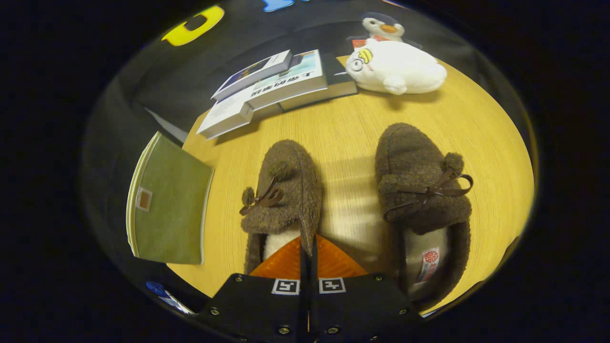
The range offset of the spot at (213, 279) beyond the spot at (429, 172) is 10.0 cm.
The range offset of the wooden table at (353, 123) beyond the spot at (352, 233) is 6.1 cm.
The range offset of the spot at (198, 177) beyond the spot at (322, 232) is 9.0 cm.
From the look of it, the spot at (303, 86) is 22.9 cm from the camera.
The spot at (193, 170) sits 25.2 cm from the camera.
